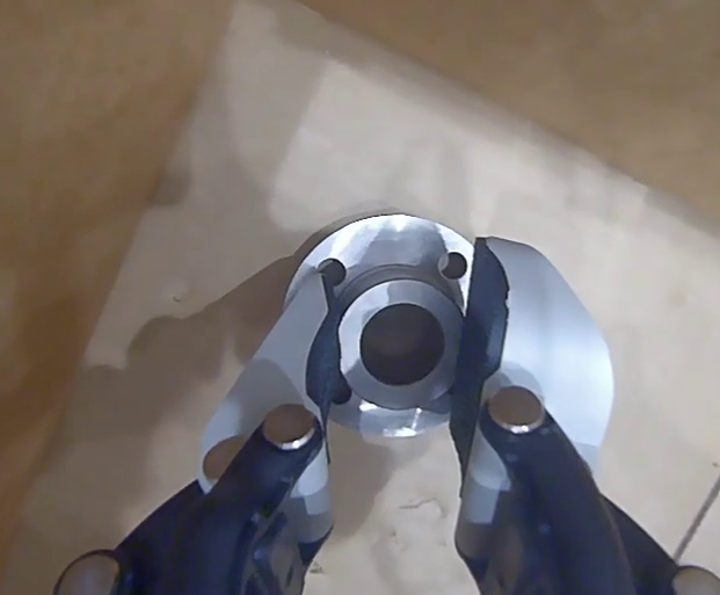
Input: Camera-to-spot at pixel (663, 449) range?
Output: Roughly 146 mm.
Input: Camera-to-spot at pixel (581, 267) range?
Output: Roughly 144 mm.
Input: Camera-to-spot at pixel (430, 480) range?
Output: Roughly 156 mm.
Input: Camera-to-spot at pixel (292, 411) range?
Output: Roughly 89 mm.
Input: Camera-to-spot at pixel (638, 465) range?
Output: Roughly 147 mm.
Input: Camera-to-spot at pixel (559, 234) range?
Output: Roughly 144 mm.
Input: Tell me the distance from the viewpoint to the spot at pixel (628, 358).
Output: Roughly 143 mm.
